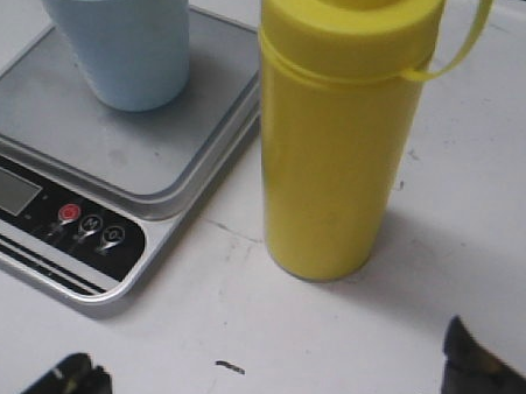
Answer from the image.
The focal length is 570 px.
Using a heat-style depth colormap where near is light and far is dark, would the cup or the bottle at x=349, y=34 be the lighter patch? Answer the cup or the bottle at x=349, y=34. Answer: The bottle
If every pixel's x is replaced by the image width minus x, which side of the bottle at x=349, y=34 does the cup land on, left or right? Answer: Right
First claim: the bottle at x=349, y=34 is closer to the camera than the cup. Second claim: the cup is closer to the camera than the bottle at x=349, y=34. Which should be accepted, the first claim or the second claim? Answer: The first claim
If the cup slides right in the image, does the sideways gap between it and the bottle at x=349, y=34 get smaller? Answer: Yes
